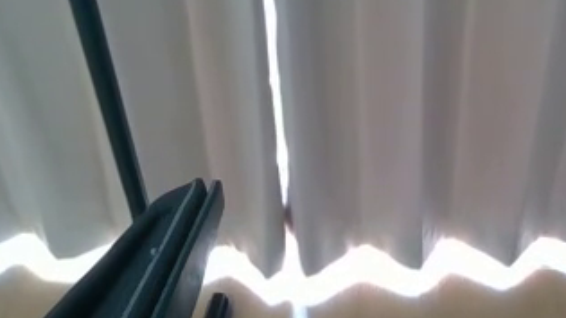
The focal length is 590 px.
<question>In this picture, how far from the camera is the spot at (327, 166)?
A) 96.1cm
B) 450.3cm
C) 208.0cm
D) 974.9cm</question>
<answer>A) 96.1cm</answer>
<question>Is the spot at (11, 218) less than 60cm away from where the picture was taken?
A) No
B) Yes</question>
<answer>A) No</answer>
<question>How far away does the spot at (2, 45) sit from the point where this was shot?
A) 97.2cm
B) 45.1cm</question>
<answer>A) 97.2cm</answer>
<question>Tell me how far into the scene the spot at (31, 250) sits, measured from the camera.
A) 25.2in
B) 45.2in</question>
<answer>B) 45.2in</answer>
